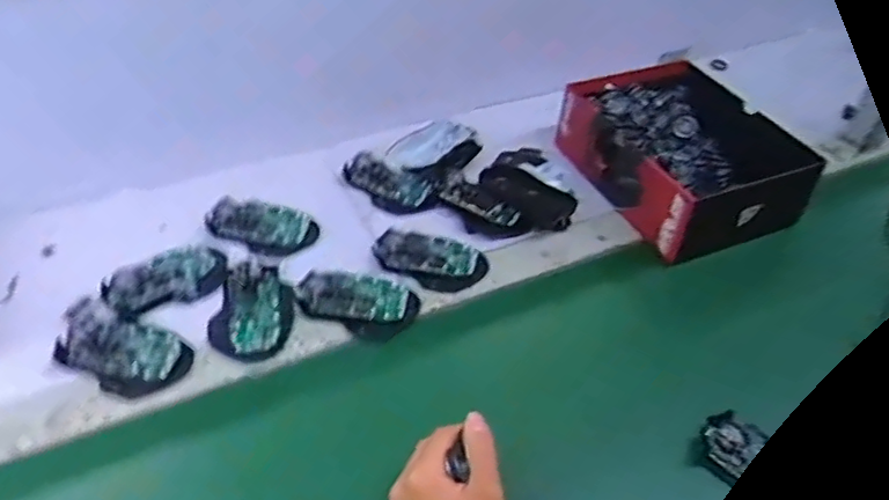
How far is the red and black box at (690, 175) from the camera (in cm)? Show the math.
Opposite edges: (569, 83), (775, 231)
Actual size ≈ 29.7 cm
Apparent size = sqrt((775 - 569)^2 + (231 - 83)^2) = 254 px
Focal length ≈ 700 px
Distance from the camera = focal length * actual size / apparent size = 700 * 29.7 / 254 = 81.9 cm
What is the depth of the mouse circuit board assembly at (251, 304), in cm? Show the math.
Opposite edges: (250, 260), (250, 362)
Actual size ≈ 9.5 cm
Apparent size = 362 - 260 = 102 px
Distance from the camera = focal length * actual size / apparent size = 700 * 9.5 / 102 = 65.2 cm
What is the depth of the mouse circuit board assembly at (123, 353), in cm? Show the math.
Opposite edges: (64, 314), (190, 369)
Actual size ≈ 12.0 cm
Apparent size = sqrt((190 - 64)^2 + (369 - 314)^2) = 137 px
Distance from the camera = focal length * actual size / apparent size = 700 * 12.0 / 137 = 61.3 cm
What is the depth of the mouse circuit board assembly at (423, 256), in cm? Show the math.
Opposite edges: (372, 246), (485, 274)
Actual size ≈ 12.0 cm
Apparent size = sqrt((485 - 372)^2 + (274 - 246)^2) = 116 px
Distance from the camera = focal length * actual size / apparent size = 700 * 12.0 / 116 = 72.4 cm
